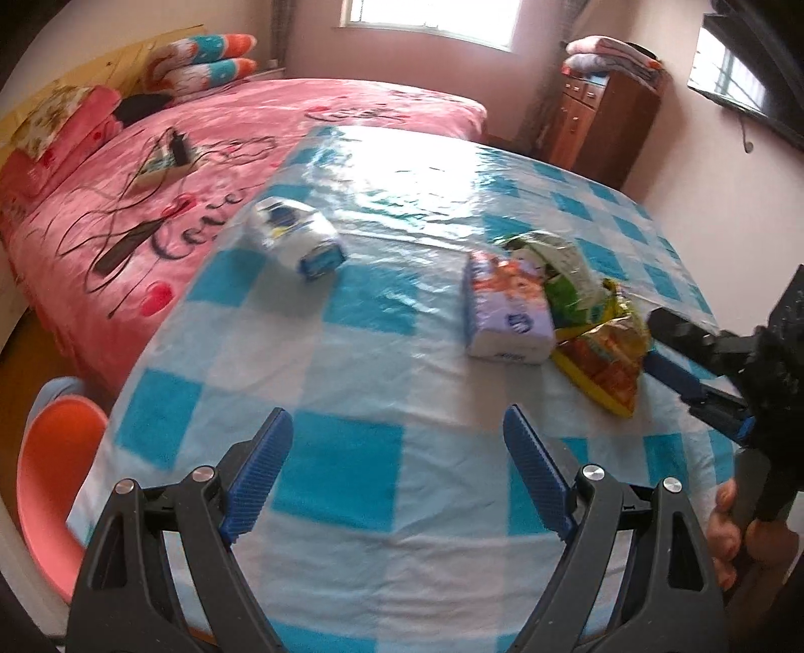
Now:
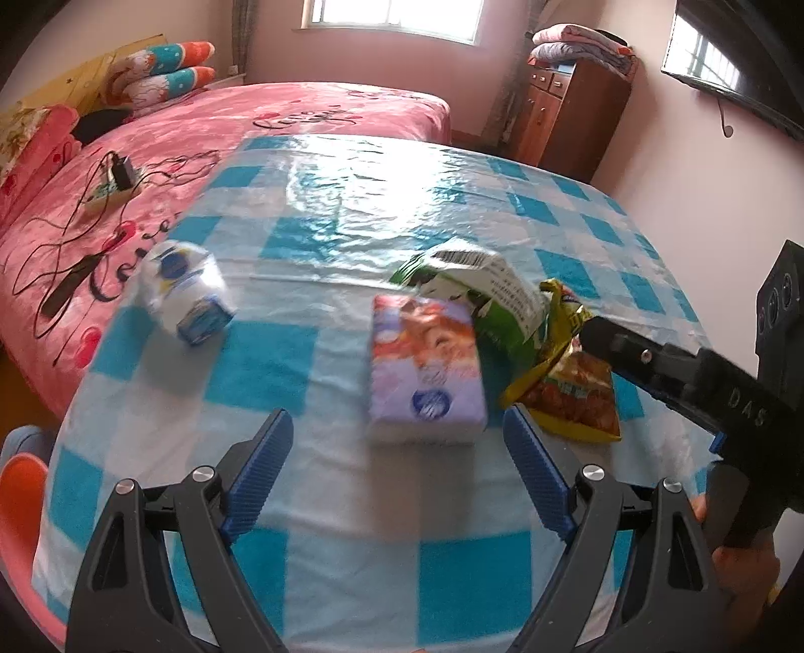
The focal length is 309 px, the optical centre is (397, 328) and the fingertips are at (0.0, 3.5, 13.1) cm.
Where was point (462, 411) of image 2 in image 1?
[540, 330]
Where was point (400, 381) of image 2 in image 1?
[496, 306]
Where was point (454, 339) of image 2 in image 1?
[529, 285]
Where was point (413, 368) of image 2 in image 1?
[504, 299]
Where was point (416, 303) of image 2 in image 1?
[500, 259]
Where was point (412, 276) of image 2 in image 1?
[507, 243]
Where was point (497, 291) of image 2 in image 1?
[564, 267]
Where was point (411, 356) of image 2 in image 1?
[502, 291]
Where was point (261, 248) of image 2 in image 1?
[358, 213]
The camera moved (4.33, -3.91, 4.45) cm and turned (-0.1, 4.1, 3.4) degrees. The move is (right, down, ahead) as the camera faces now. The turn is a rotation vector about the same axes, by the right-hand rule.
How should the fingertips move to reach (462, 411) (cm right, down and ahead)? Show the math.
In image 1: (540, 330)
Lens distortion: small
Corrected for the turn = (540, 330) rotated by (0.1, -4.1, -3.4) degrees = (514, 322)
Parallax in y = 322 − 411 = -89 px
Pixels from centre = 322 − 328 = -6 px
Depth = (focal length × move down − pixels from centre × move ahead) / parallax = (309 × (-3.91) − (-6) × 4.45) / (-89) = (-1208.19 − (-26.7)) / (-89) = -1181.49 / (-89) = 13.3 cm
Right of the camera ≈ 2.9 cm
Down from the camera ≈ 3.7 cm
From the fingertips = (right, down, depth) − fingertips = (2.9, 3.7, 13.3) − (0.0, 3.5, 13.1) = (2.9, 0.2, 0.2) cm
Is that point where the fingertips would close? maybe
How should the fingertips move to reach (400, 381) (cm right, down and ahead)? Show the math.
In image 1: (496, 306)
Lens distortion: small
Corrected for the turn = (496, 306) rotated by (0.1, -4.1, -3.4) degrees = (471, 301)
Parallax in y = 301 − 381 = -80 px
Pixels from centre = 301 − 328 = -27 px
Depth = (focal length × move down − pixels from centre × move ahead) / parallax = (309 × (-3.91) − (-27) × 4.45) / (-80) = (-1208.19 − (-120.15)) / (-80) = -1088.04 / (-80) = 13.6 cm
Right of the camera = (x − centre x) × depth / focal length = (400 − 397) × 13.6 / 309 = 0.1 cm
Down from the camera = (y − centre y) × depth / focal length = (381 − 328) × 13.6 / 309 = 2.3 cm
From the fingertips = (right, down, depth) − fingertips = (0.1, 2.3, 13.6) − (0.0, 3.5, 13.1) = (0.1, -1.2, 0.5) cm
Is that point where the fingertips would close? maybe
